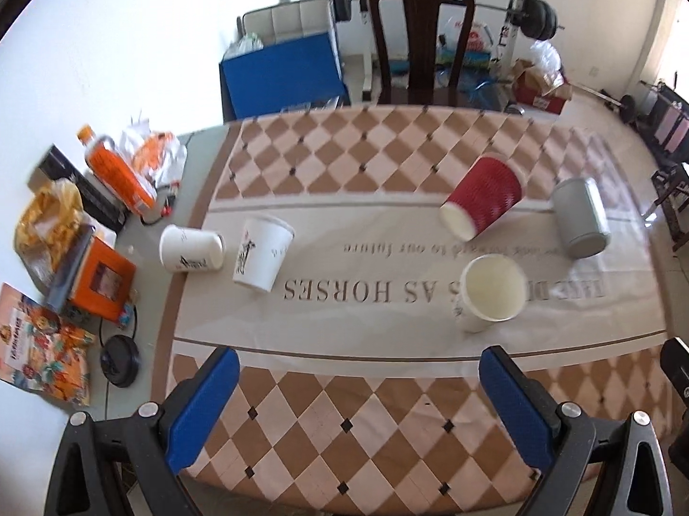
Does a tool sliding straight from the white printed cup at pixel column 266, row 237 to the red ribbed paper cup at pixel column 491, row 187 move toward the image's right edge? Yes
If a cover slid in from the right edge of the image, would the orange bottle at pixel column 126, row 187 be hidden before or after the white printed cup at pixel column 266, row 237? After
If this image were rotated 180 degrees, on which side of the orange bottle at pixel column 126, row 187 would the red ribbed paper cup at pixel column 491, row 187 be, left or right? Left
